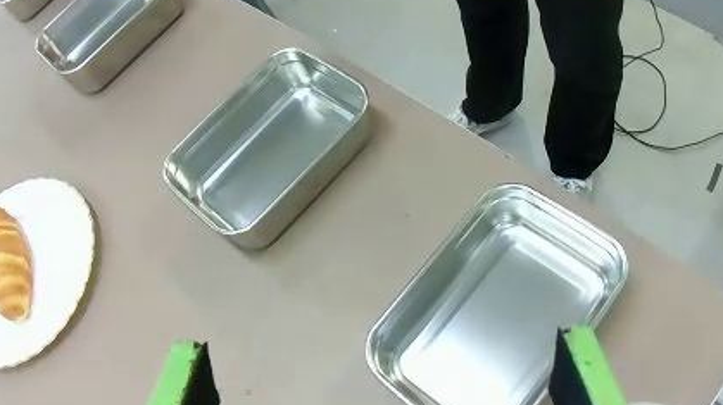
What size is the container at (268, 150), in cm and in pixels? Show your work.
Actual size ≈ 19.5 cm
Edge pixels: (201, 218), (345, 74)
Apparent size = √((345 − 201)² + (218 − 74)²) = 204 px
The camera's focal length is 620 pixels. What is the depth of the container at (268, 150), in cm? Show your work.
Distance from the camera = focal length × actual size ÷ apparent size = 620 × 19.5 ÷ 204 = 59.3 cm
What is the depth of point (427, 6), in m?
1.90
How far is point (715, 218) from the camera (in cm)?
133.2
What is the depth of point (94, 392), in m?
0.53
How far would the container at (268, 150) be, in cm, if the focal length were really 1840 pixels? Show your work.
Distance from the camera = focal length × actual size ÷ apparent size = 1840 × 19.5 ÷ 204 = 175.9 cm
